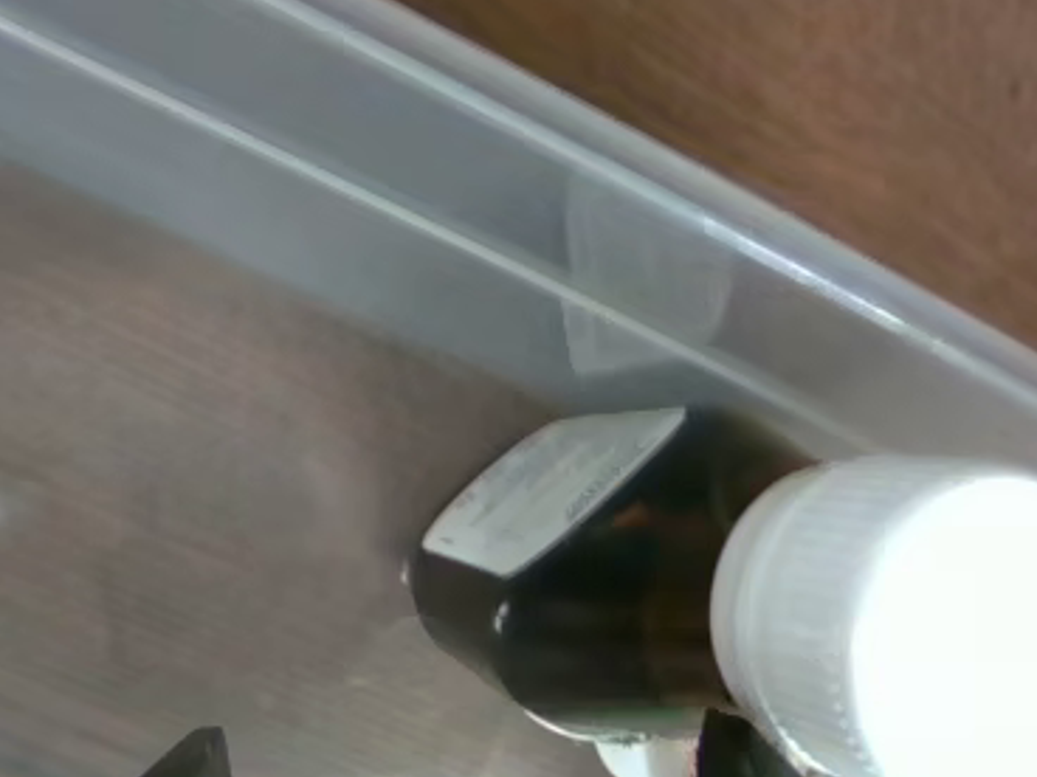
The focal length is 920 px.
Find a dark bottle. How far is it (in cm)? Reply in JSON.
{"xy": [562, 572], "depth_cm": 11.8}
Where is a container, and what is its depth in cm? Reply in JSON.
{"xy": [142, 133], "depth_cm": 16.9}
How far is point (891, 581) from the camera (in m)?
0.073
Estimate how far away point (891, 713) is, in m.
0.074
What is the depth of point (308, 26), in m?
0.078
